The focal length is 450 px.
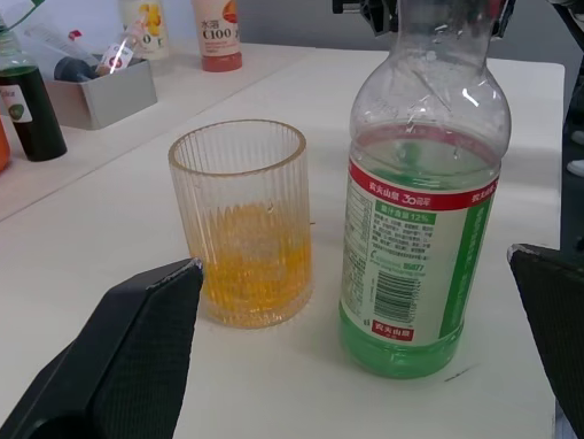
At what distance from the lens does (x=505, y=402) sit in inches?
7.40

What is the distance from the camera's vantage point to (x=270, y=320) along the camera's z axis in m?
0.25

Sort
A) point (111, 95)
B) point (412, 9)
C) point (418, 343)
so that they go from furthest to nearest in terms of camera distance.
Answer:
point (111, 95) → point (418, 343) → point (412, 9)

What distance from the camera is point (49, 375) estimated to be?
0.06m

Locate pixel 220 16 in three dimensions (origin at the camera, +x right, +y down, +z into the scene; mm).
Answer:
(-103, -292, 657)

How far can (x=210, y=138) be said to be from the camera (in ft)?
0.81

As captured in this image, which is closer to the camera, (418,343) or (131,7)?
(418,343)

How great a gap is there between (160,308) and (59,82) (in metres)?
0.51

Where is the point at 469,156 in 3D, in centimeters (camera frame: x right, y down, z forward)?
(6.3, -2.2, 15.8)

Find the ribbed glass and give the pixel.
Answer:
[244, 225]

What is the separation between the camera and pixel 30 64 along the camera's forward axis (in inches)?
16.44

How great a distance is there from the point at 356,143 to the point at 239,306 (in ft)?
0.38

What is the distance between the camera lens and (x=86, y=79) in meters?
0.51

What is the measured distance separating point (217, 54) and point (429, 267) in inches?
23.12

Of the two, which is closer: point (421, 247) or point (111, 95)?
point (421, 247)

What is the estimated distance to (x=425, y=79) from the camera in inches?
6.26

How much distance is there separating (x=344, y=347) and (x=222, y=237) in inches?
3.24

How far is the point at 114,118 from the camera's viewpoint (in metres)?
0.53
